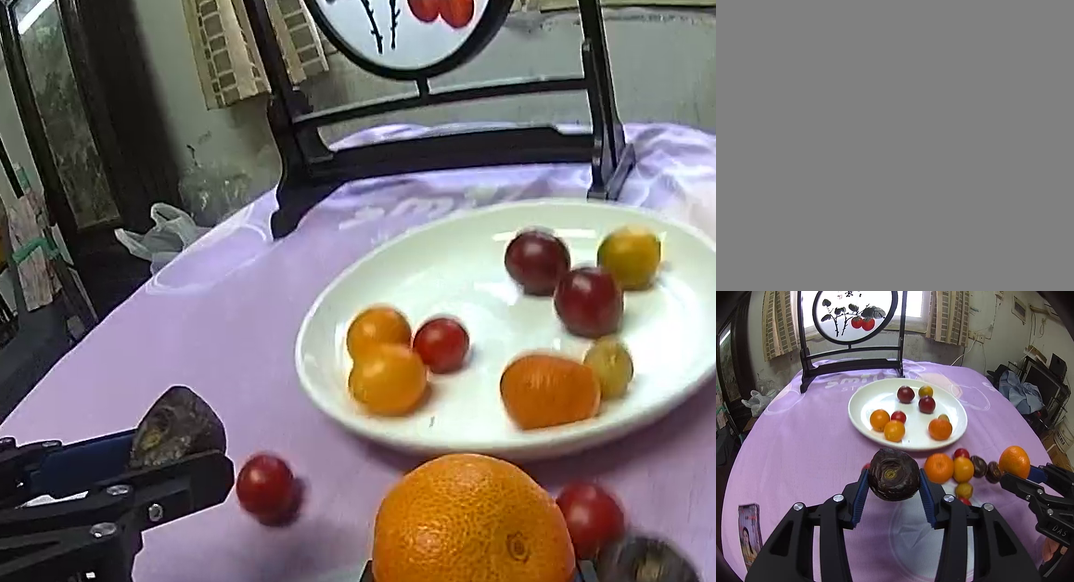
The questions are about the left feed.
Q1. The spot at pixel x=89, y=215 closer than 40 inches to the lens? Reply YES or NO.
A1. NO

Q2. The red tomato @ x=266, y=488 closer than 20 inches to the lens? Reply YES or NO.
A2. YES

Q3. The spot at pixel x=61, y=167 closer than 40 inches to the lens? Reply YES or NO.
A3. NO

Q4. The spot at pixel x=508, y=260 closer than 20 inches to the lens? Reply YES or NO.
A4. YES

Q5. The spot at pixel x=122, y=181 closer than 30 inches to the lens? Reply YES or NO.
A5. NO

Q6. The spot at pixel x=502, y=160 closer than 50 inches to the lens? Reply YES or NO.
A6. YES

